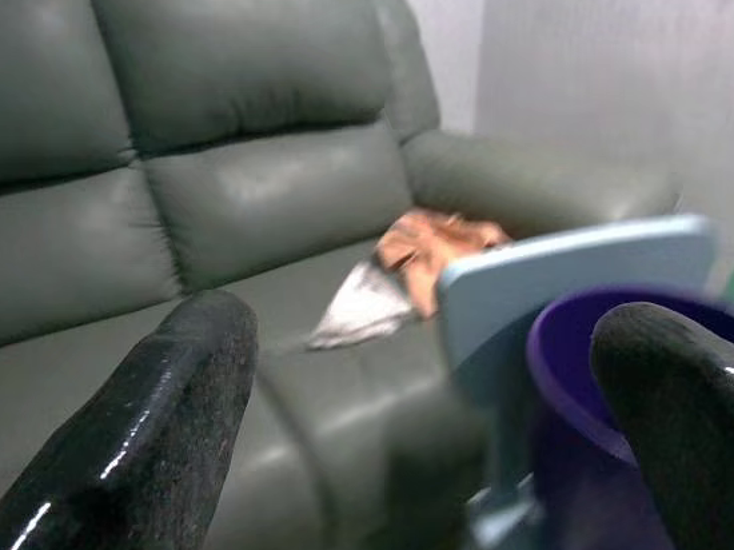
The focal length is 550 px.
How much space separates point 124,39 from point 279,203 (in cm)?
36.7

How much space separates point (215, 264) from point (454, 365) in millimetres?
547

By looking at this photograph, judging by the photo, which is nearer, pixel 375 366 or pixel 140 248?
pixel 375 366

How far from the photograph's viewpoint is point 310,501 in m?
0.630

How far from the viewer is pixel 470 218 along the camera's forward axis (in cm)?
108.4

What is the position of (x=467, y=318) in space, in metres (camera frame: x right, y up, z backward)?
(0.107, -0.046, -0.570)

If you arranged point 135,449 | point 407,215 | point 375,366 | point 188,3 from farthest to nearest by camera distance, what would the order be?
point 407,215
point 188,3
point 375,366
point 135,449

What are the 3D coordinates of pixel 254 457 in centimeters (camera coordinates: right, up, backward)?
(-12.9, -21.0, -62.8)

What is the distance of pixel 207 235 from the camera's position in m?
0.975

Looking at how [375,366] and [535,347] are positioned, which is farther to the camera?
[375,366]

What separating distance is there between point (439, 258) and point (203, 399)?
91.3 cm

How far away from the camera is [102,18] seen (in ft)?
2.985

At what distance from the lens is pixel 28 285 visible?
2.839 ft

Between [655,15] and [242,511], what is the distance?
1.284 m

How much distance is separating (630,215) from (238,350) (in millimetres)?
909

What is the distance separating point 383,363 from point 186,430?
0.702 metres

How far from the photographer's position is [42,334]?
0.881m

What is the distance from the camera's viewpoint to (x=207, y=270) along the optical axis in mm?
982

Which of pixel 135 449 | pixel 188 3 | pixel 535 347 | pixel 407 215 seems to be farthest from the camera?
pixel 407 215

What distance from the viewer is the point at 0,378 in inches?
31.81

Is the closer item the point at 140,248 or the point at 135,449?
the point at 135,449

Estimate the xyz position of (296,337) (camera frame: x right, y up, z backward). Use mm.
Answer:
(-106, -95, -836)

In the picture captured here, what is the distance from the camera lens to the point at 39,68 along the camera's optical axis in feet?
2.842
